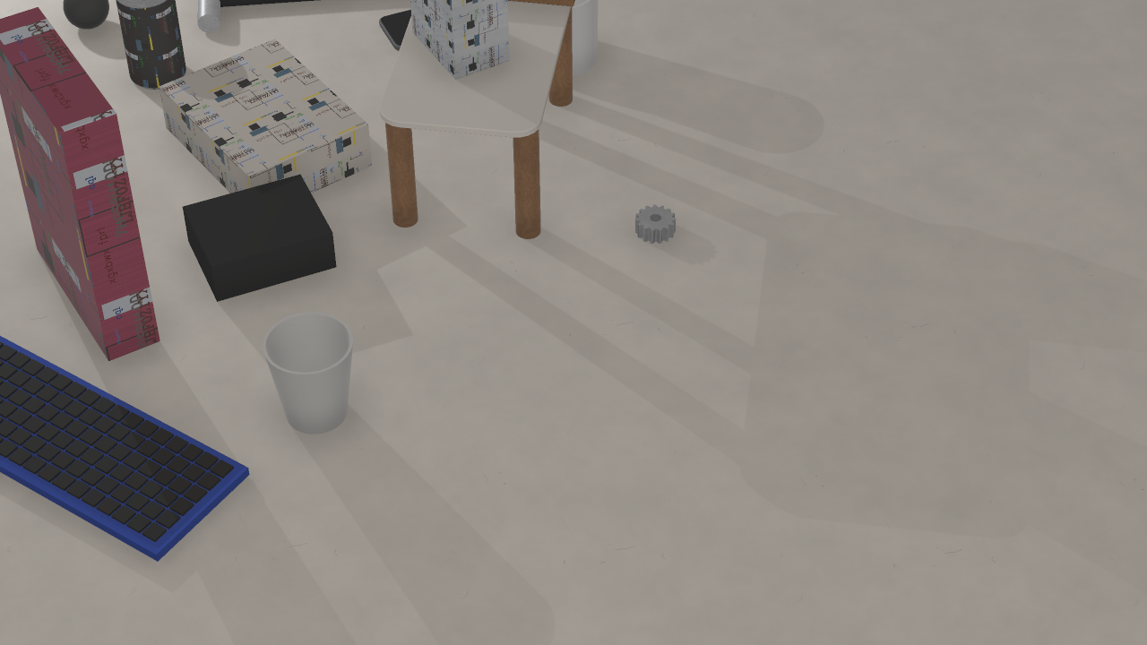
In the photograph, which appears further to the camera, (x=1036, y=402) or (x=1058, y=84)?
(x=1058, y=84)

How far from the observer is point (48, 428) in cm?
204.6

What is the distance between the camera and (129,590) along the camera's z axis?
75.63 inches

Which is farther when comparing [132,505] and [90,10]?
[90,10]

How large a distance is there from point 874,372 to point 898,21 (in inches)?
24.08

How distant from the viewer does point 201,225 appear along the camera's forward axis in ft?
7.26

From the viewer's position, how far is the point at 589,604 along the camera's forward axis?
6.259 feet

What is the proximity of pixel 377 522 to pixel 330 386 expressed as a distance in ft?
0.46

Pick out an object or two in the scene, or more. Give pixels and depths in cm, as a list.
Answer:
- gear [655,224]: 226.1 cm

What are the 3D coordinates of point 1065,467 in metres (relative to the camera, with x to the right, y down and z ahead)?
(0.473, 0.139, 2.028)

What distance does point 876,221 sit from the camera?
2.29 meters

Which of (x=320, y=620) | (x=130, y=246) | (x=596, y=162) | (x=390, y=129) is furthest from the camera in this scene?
(x=596, y=162)

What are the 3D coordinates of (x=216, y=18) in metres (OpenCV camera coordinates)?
(-0.429, -0.365, 2.536)

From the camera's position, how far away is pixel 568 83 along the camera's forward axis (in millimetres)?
2423

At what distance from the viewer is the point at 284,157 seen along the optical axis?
2.28 m

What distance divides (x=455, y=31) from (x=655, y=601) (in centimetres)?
64.4

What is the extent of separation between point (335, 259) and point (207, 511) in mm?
361

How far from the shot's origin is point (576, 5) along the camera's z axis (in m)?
2.42
